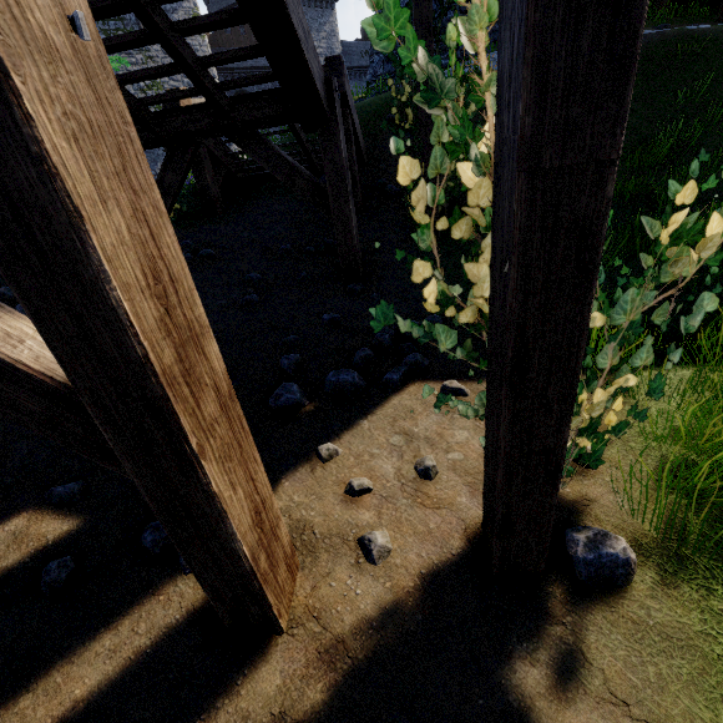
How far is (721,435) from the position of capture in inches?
98.6

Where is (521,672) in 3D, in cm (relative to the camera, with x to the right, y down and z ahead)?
(70, 137, 173)

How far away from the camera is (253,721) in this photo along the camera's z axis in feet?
5.33

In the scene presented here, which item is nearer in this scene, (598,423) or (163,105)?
(598,423)

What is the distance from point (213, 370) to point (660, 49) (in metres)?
13.2

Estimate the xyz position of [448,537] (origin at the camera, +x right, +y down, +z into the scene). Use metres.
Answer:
(0.50, 1.04, 2.31)

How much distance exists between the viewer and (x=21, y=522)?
250cm

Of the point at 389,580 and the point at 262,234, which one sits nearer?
the point at 389,580

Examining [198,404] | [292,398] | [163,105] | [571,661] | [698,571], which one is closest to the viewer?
[198,404]

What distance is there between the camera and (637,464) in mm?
2614

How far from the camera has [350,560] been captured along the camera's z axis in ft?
7.31

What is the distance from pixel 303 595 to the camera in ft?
6.81

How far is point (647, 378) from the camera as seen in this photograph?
3349mm

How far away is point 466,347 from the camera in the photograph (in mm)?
1939

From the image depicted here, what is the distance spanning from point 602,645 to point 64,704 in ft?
7.95

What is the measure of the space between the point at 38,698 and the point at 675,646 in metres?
2.85

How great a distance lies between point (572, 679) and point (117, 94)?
2.68 meters

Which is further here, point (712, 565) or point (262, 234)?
point (262, 234)

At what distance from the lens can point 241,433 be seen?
5.39 ft

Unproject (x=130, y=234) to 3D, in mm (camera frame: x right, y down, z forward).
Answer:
(-633, -343, 1089)

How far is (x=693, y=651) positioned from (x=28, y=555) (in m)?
3.49

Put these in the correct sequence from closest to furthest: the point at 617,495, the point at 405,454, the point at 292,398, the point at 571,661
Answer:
the point at 571,661 → the point at 617,495 → the point at 405,454 → the point at 292,398

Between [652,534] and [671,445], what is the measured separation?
80 centimetres
